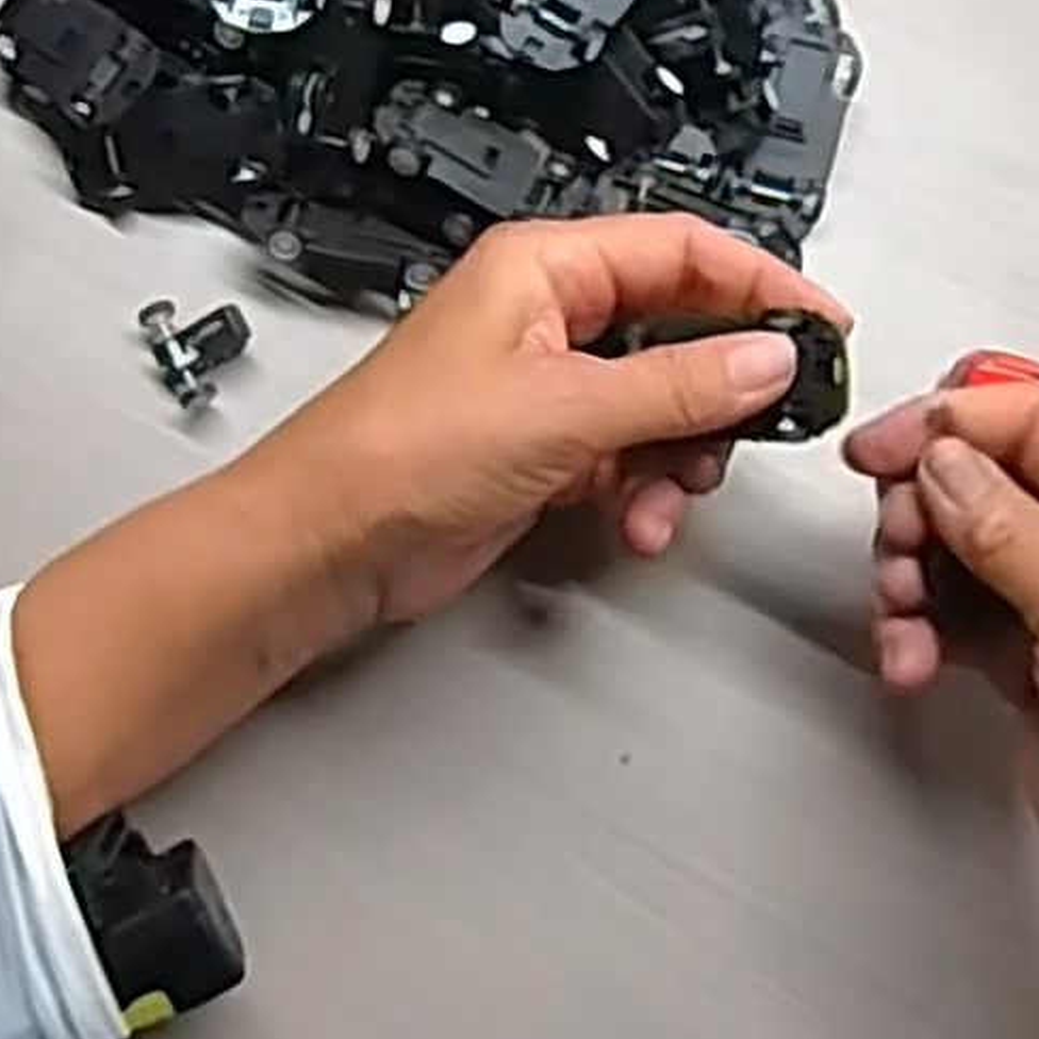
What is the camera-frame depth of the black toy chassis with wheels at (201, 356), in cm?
40.9
